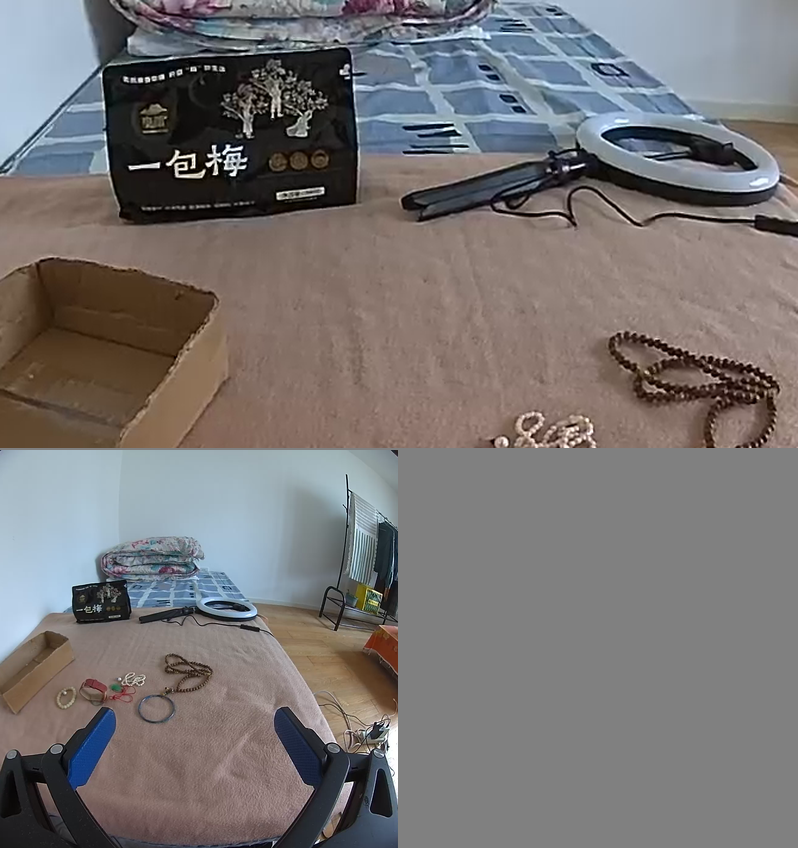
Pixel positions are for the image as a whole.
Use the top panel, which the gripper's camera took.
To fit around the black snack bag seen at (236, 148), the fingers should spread 15.5cm.
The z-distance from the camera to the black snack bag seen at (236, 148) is 67.4cm.
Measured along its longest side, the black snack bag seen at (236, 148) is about 23.6cm.
